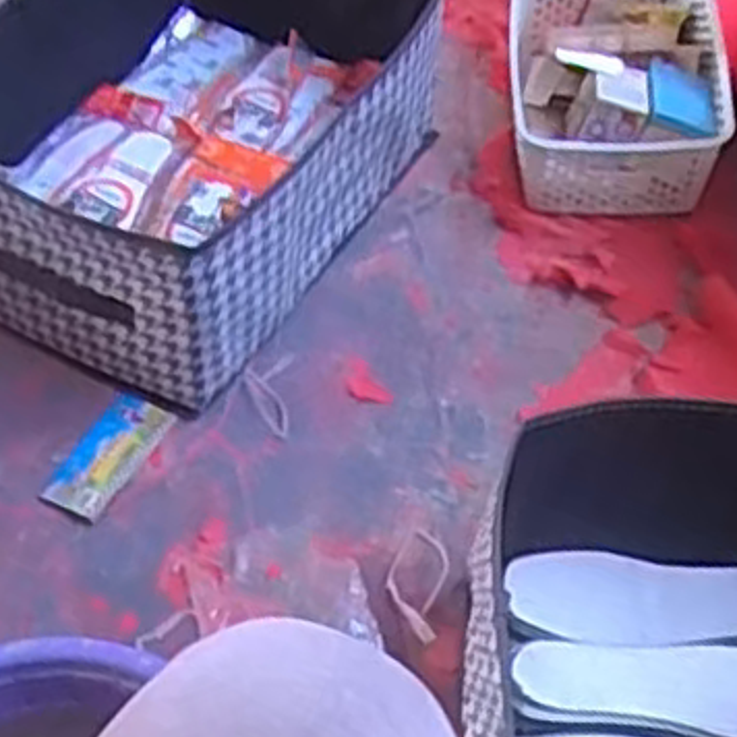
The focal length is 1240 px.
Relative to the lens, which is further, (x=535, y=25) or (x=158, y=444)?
(x=535, y=25)

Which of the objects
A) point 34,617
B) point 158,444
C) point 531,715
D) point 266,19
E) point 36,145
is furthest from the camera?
point 266,19

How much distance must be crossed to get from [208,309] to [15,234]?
179 mm

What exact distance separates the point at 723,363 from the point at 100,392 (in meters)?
0.530

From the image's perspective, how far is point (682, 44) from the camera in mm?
1296

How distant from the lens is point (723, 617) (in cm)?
88.6

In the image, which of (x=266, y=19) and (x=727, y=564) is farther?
(x=266, y=19)

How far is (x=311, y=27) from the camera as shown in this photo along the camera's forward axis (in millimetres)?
1248

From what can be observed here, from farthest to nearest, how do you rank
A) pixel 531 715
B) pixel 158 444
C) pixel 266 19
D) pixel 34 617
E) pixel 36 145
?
pixel 266 19
pixel 36 145
pixel 158 444
pixel 34 617
pixel 531 715

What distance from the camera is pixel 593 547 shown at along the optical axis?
0.898 metres

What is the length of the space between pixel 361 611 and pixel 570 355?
32.4 centimetres

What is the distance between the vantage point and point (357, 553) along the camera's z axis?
3.118ft

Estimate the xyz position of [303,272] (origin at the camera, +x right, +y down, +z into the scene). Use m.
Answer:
(-0.057, -0.083, 1.082)

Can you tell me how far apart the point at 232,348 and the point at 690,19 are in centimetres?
63.3

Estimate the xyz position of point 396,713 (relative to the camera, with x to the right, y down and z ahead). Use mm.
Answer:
(9, 107, 379)

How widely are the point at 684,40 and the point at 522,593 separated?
683 mm

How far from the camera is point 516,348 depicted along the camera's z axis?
1.105 meters

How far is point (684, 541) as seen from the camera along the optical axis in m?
0.887

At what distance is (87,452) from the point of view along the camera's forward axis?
1002 mm

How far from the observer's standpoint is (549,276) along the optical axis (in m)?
1.156

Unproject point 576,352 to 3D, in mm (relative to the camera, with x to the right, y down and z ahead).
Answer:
(183, -13, 1105)

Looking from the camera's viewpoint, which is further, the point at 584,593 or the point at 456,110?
the point at 456,110

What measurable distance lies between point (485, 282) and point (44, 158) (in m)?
0.426
